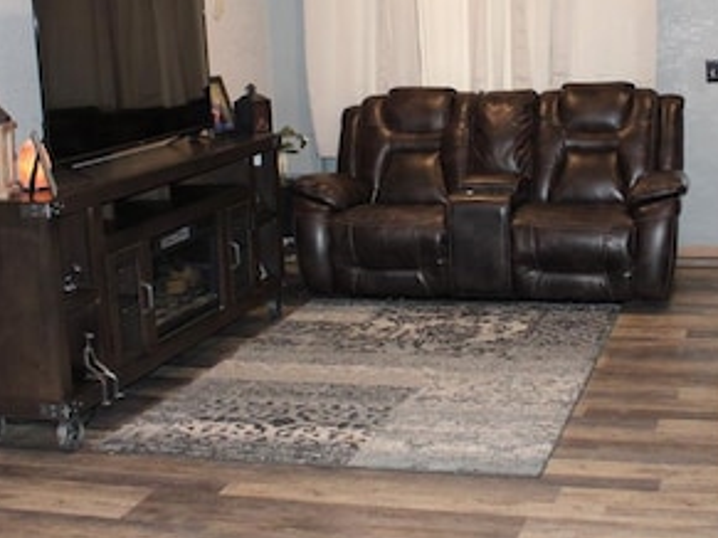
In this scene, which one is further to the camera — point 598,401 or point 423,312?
point 423,312

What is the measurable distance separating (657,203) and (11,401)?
3101mm

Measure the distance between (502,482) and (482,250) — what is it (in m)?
2.35

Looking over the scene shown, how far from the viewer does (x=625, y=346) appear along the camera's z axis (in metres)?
5.58

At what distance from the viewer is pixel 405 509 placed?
3.97 m

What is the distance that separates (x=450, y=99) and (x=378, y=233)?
1010 mm

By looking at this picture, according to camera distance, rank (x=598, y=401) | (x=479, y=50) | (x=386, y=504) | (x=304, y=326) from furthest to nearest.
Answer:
1. (x=479, y=50)
2. (x=304, y=326)
3. (x=598, y=401)
4. (x=386, y=504)

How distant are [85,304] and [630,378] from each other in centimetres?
209

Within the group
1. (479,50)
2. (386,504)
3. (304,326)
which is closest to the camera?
(386,504)

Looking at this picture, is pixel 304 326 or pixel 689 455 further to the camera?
pixel 304 326

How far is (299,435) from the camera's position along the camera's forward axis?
466cm

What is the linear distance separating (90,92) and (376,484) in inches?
80.0

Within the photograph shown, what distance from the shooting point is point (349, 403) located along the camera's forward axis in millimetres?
4987

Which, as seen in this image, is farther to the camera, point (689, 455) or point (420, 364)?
point (420, 364)

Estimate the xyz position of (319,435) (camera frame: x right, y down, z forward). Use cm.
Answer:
(-13, 58, 464)

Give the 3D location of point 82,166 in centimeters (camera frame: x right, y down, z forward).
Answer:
(-108, -40, 522)

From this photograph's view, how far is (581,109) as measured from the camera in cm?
679

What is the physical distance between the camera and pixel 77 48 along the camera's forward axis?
507 cm

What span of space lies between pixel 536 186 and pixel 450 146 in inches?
20.3

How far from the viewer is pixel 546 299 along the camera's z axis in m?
6.39

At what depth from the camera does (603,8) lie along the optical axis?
706 cm

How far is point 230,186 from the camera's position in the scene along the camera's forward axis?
19.6 feet

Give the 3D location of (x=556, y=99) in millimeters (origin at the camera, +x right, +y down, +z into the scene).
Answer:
(1050, -899, 6893)
